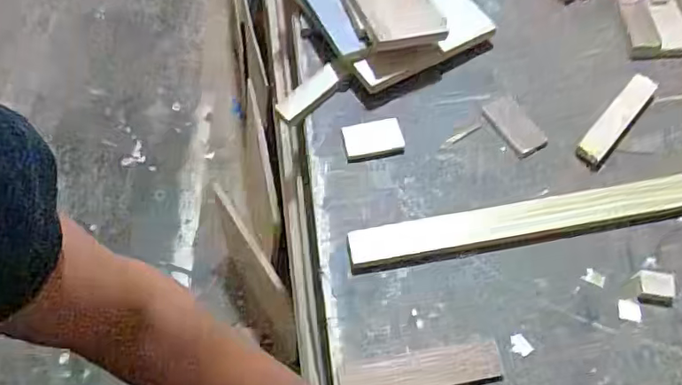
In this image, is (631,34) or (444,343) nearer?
(444,343)

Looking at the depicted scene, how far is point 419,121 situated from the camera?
0.733 metres

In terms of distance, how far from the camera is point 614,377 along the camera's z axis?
577 mm

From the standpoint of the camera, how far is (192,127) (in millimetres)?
1793

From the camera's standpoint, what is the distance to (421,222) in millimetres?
648

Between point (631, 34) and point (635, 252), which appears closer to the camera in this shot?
point (635, 252)

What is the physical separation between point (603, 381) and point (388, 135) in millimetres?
384

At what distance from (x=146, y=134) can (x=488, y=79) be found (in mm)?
1330

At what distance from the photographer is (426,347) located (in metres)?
0.597

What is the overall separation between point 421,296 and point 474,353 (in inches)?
3.31

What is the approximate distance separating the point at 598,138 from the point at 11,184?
2.187 feet

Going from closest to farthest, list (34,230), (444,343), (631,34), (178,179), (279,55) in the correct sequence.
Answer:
(34,230) < (444,343) < (631,34) < (279,55) < (178,179)

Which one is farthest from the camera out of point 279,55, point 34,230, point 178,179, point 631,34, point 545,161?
point 178,179

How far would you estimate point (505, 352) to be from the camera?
0.589m

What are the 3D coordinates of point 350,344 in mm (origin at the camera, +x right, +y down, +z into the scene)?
(10, 171, 602)

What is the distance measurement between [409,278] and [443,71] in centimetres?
31.4

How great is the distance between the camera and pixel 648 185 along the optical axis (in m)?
0.666

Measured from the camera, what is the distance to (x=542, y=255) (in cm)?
64.2

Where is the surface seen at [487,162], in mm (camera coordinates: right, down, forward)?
(194, -39, 708)

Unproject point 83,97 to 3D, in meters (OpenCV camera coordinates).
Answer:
(-0.883, -0.327, 1.840)

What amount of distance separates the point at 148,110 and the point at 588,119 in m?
1.451

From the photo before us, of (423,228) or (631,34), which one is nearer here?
(423,228)

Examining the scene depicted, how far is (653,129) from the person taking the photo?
727mm
